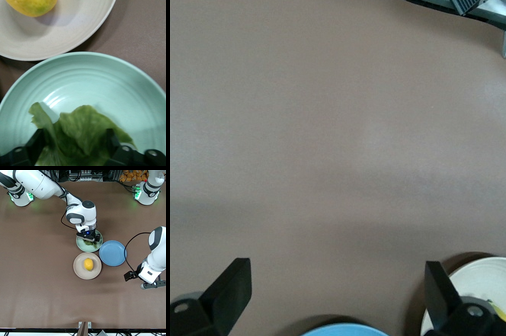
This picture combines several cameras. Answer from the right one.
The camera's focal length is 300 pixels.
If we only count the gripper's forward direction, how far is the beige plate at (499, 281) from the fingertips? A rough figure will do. 23 centimetres more.
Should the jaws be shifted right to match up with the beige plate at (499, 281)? Yep.
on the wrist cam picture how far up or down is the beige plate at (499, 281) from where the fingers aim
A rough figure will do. Nudge it 12 centimetres down.
